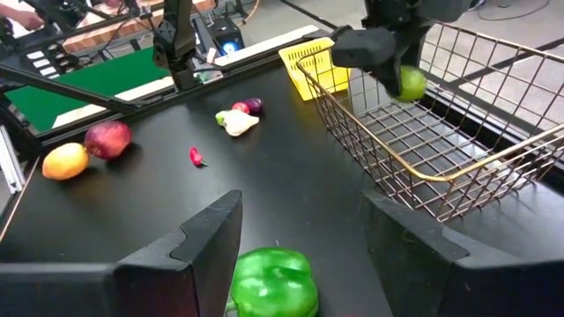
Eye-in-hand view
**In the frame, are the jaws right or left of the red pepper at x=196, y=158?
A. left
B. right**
B

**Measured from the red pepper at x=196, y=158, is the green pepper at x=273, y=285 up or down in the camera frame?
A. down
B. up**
A

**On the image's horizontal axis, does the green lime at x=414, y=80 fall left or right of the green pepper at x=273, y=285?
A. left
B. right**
B

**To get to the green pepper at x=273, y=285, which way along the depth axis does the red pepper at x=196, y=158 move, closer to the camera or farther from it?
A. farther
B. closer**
B

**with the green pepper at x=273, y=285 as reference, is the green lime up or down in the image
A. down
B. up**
B

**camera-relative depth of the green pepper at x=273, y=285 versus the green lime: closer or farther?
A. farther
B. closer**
B

